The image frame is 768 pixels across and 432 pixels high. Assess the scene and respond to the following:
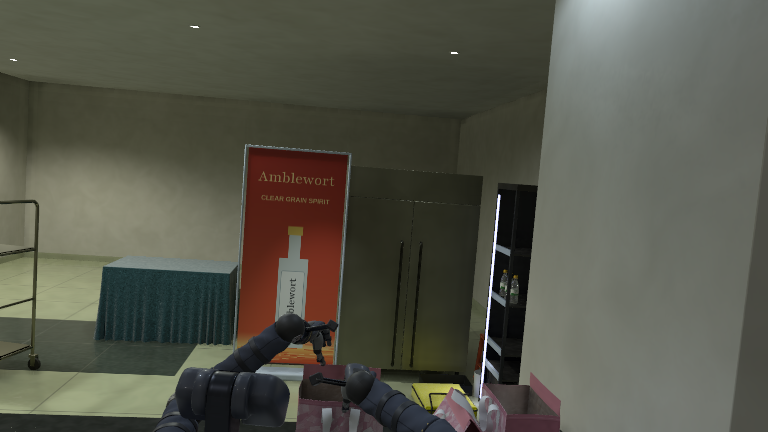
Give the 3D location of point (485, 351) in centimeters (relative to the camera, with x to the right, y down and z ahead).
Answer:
(85.8, 114.5, 489.1)

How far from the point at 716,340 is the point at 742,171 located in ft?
1.249

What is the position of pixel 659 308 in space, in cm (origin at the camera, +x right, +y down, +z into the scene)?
(72.6, 24.4, 152.5)

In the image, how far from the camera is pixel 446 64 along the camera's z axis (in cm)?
560.5

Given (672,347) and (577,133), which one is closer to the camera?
(672,347)

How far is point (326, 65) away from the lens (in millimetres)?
6158

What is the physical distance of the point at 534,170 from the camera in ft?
22.068

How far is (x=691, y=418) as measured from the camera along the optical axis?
1368mm

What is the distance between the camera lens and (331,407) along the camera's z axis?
1.588 metres

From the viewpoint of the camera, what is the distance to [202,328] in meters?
5.947

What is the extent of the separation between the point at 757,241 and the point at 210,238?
9849 millimetres

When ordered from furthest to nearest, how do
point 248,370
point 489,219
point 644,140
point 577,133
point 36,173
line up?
point 36,173, point 489,219, point 577,133, point 644,140, point 248,370

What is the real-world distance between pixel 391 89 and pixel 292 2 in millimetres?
3700

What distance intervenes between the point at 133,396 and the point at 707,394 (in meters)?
4.351

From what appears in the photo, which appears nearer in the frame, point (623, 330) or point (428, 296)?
point (623, 330)

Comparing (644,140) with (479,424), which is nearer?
(644,140)

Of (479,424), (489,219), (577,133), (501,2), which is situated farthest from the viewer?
(489,219)

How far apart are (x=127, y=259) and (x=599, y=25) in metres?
5.707

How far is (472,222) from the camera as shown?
530.8 cm

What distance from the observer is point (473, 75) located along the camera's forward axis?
6077 millimetres

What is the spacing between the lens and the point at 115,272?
5848 millimetres

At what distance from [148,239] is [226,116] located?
2.557 metres

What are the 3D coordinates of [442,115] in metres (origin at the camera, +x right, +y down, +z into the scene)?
(1.026, -1.762, 10.144)
